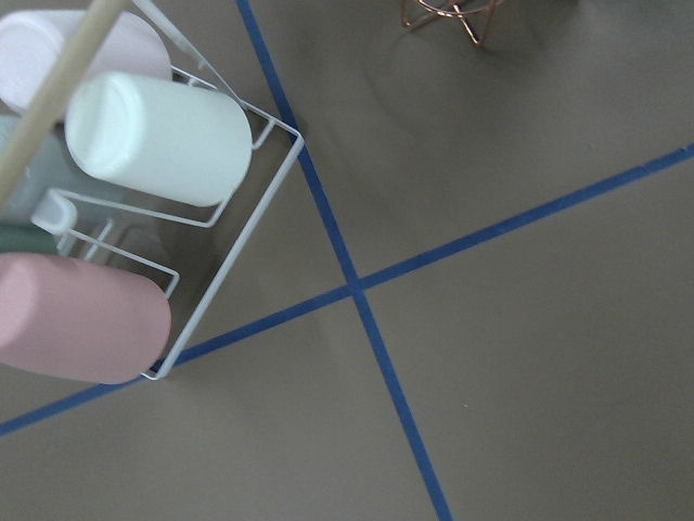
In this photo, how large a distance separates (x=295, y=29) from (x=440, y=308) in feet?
0.836

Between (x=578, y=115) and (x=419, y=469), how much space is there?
295 mm

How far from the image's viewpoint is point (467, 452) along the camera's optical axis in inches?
14.86

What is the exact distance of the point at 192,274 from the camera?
1.342ft

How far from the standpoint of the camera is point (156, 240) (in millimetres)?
414

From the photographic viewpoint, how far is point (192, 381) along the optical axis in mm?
404

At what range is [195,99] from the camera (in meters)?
0.284

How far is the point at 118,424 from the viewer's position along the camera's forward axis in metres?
0.407

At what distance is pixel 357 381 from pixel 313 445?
6.0 centimetres

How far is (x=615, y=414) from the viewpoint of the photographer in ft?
1.208

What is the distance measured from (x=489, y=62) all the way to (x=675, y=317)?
0.237m

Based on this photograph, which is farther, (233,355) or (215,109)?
(233,355)

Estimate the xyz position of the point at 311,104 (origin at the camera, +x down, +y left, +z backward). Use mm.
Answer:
(-128, 29, -408)

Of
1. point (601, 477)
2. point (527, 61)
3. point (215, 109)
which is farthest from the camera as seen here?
point (527, 61)

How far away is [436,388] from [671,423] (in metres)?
0.170

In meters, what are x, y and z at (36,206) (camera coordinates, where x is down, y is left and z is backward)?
(-0.030, 0.163, -0.263)

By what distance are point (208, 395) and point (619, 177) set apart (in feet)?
1.176

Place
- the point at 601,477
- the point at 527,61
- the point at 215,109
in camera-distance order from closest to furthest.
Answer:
the point at 215,109, the point at 601,477, the point at 527,61

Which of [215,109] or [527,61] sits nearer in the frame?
[215,109]

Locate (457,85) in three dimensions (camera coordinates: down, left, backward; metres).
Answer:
(-0.140, -0.086, -0.396)

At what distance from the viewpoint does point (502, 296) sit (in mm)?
382

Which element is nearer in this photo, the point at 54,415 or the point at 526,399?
the point at 526,399

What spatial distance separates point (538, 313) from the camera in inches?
14.91
